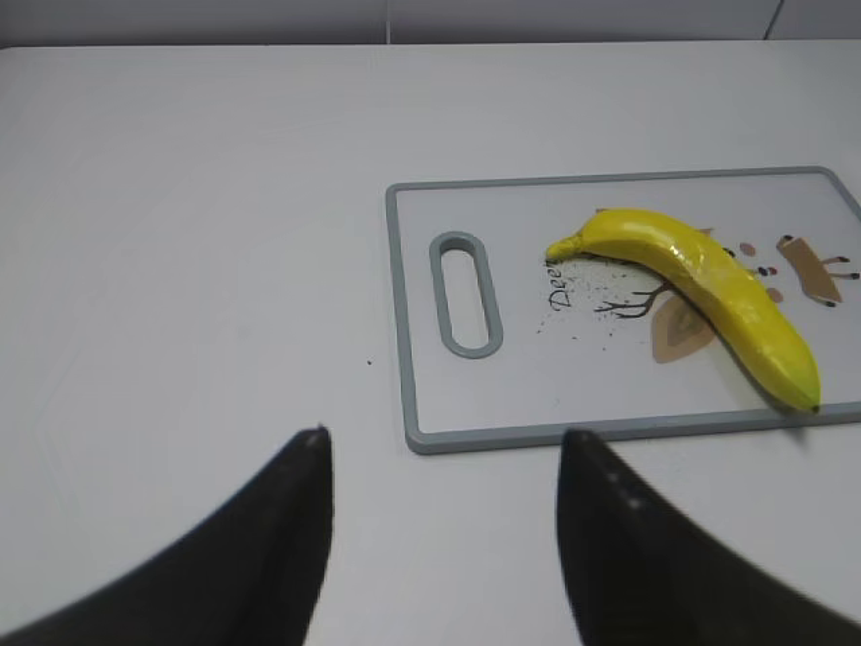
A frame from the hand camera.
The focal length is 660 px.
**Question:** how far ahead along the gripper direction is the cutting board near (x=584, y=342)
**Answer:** 29.0 cm

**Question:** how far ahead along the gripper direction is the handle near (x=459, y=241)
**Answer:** 37.0 cm

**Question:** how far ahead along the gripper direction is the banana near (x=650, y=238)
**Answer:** 33.4 cm

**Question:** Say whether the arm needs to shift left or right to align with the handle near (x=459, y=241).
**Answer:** right

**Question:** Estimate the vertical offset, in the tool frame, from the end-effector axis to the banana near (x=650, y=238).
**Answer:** down by 4.3 cm

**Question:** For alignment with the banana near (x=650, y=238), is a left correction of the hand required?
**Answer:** nope

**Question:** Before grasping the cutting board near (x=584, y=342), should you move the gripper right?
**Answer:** yep

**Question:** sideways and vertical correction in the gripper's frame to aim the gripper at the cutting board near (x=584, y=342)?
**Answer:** right by 9.3 cm / down by 10.0 cm

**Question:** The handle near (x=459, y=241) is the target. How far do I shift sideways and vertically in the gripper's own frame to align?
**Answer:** right by 1.4 cm / down by 5.5 cm

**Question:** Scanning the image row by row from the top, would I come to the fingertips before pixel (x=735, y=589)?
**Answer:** yep

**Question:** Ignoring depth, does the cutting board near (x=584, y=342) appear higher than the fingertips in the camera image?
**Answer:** yep

